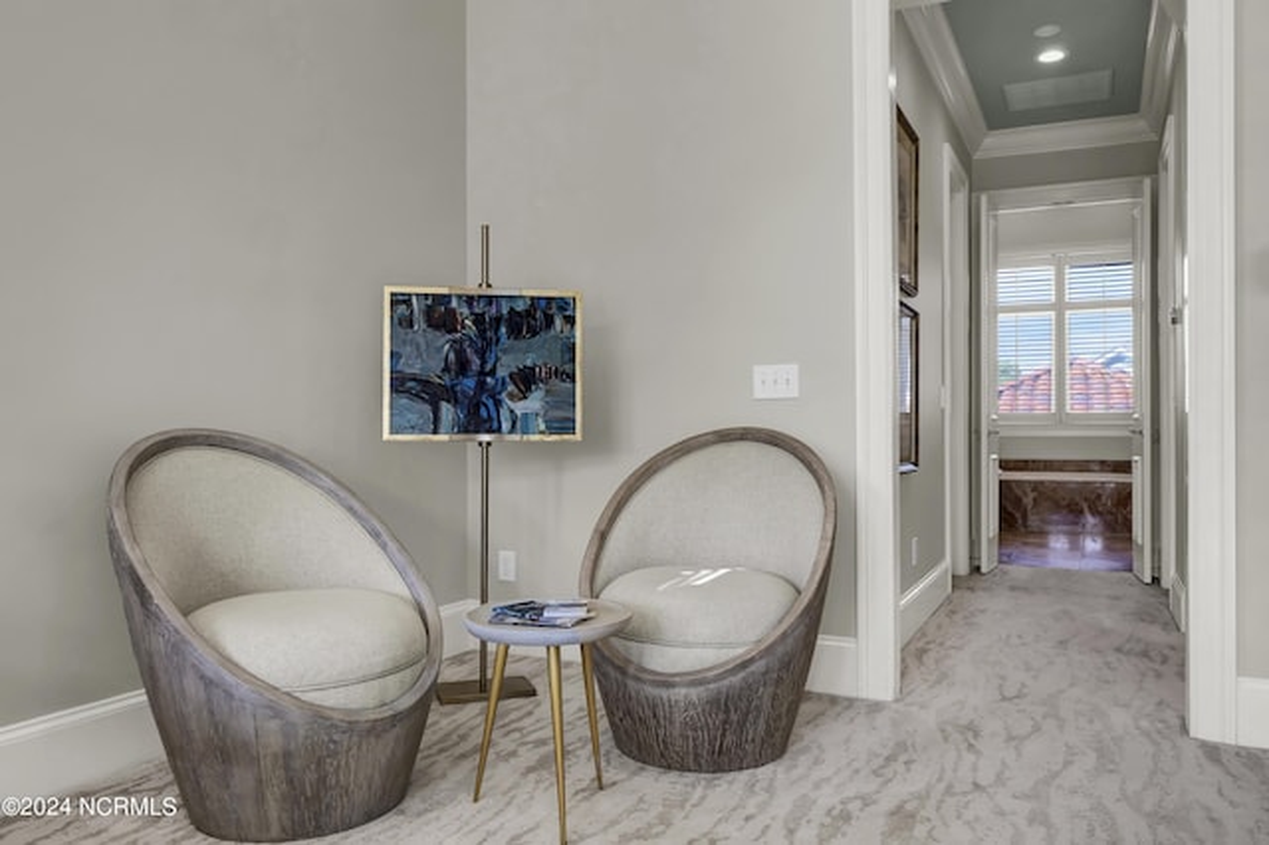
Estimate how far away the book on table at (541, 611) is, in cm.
205.1
